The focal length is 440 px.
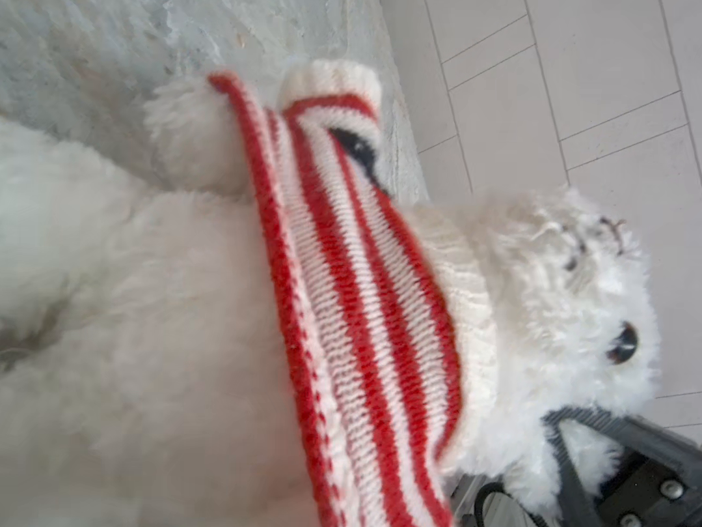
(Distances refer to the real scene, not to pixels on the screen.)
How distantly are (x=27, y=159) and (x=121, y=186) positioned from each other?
0.095 ft

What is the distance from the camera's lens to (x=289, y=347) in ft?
0.312

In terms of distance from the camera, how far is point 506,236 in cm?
15.0

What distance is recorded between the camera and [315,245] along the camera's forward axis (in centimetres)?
11.4

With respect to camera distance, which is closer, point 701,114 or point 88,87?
point 88,87

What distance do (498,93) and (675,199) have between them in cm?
26.0

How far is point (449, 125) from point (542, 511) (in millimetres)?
577

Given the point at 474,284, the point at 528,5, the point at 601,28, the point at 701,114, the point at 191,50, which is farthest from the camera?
the point at 528,5

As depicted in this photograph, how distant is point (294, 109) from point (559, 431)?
16.0cm

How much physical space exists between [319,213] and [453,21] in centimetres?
64.7

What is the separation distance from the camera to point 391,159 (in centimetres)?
53.5

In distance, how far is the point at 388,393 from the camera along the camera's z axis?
106 millimetres

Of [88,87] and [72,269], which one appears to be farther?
[88,87]

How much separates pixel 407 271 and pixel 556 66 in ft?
1.949

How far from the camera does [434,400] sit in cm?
11.6

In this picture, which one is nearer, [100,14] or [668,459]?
[668,459]

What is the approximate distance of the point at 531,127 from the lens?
0.627 metres

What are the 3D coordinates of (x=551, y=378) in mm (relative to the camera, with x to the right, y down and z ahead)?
(73, 40, 156)

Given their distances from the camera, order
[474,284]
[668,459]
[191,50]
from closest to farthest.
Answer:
[474,284], [668,459], [191,50]

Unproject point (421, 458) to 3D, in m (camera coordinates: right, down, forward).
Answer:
(0.019, 0.048, 0.109)

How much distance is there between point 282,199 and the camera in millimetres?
114

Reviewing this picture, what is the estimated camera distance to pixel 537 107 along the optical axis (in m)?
0.621

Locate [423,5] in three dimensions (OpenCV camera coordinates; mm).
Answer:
(105, -344, 693)
